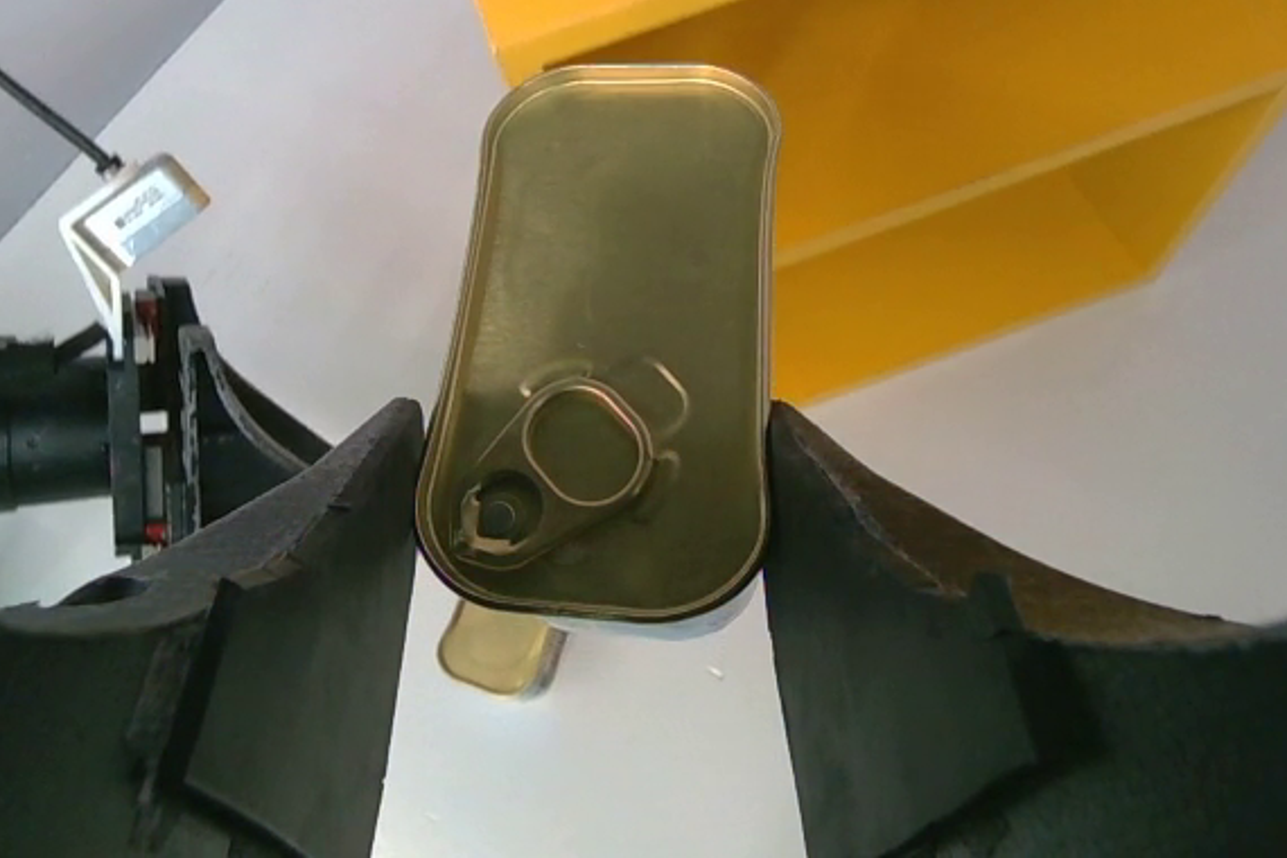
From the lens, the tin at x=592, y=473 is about 13.2 cm away.
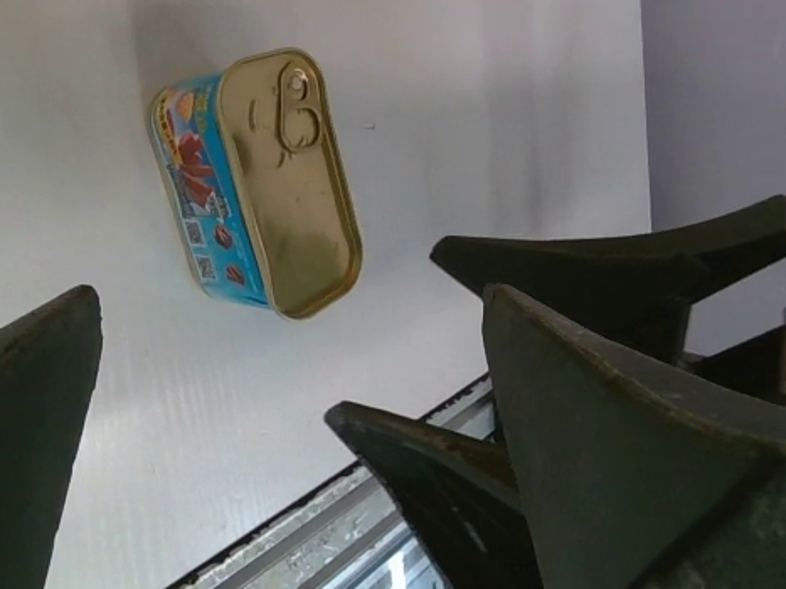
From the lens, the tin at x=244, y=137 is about 23.5 cm away.
